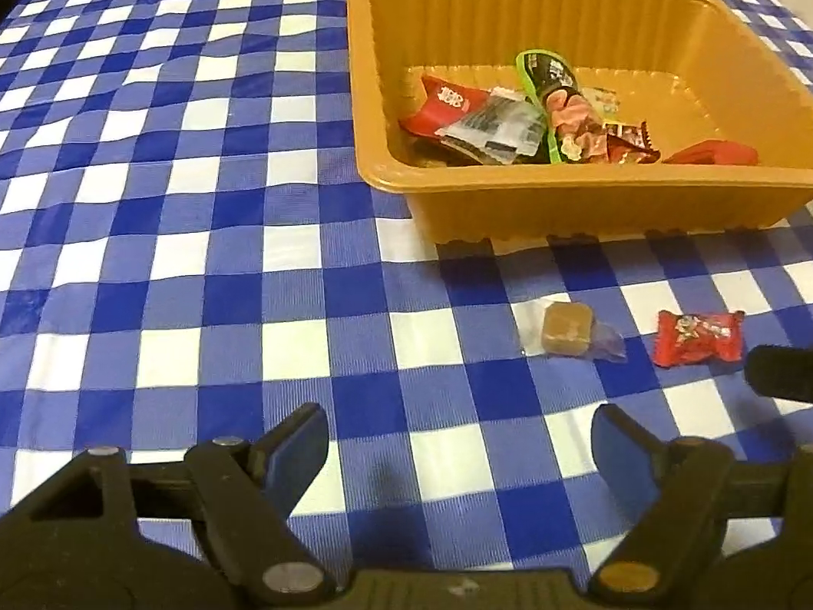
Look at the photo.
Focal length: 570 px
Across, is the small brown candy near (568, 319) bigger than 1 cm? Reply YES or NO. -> YES
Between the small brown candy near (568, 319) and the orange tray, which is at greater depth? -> the orange tray
